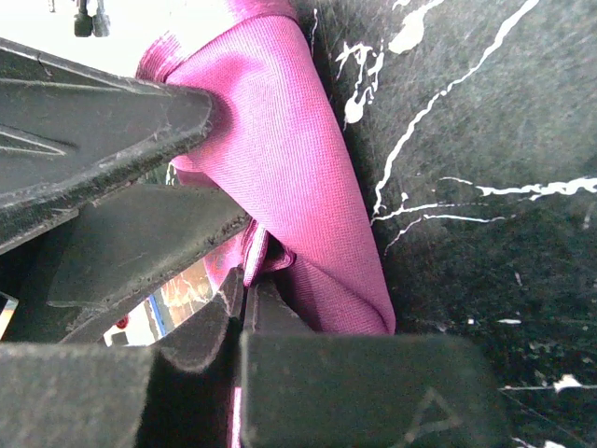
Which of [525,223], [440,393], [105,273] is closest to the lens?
[440,393]

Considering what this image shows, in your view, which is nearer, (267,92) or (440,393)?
(440,393)

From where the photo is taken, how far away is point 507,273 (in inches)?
2.98

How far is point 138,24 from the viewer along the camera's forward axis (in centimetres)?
22.9

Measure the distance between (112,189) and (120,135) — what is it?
13 mm

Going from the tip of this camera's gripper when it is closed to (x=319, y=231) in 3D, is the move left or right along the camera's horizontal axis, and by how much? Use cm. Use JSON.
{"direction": "right", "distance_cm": 2.3}

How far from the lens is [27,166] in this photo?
0.296 ft

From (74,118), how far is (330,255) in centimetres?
7.2

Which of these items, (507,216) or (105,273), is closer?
(507,216)

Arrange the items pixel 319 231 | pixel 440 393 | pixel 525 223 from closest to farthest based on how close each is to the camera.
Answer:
pixel 440 393 < pixel 525 223 < pixel 319 231

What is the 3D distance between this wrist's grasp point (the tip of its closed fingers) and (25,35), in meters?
0.58

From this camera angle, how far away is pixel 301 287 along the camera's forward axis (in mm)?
108

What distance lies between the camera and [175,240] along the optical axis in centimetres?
13.4

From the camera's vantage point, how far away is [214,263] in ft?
0.51

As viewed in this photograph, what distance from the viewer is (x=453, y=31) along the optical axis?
0.07 m

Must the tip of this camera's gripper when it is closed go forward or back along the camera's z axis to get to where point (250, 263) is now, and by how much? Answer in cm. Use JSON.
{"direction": "back", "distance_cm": 3.1}

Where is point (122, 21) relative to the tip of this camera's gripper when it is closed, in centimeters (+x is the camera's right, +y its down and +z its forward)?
(-9.8, -15.3, 11.0)

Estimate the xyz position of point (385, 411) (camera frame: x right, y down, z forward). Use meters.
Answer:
(0.006, 0.014, 0.030)

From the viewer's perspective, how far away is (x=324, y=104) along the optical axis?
0.324 ft

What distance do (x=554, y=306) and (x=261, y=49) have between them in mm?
80

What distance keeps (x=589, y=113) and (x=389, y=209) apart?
0.142ft

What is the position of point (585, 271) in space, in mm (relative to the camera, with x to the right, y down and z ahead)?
(44, 7, 65)

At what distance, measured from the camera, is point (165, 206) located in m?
0.14

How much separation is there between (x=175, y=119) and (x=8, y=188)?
1.62 inches

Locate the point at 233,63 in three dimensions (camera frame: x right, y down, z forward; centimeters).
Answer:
(-1.6, -3.9, 9.9)

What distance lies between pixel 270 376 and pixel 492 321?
0.209ft
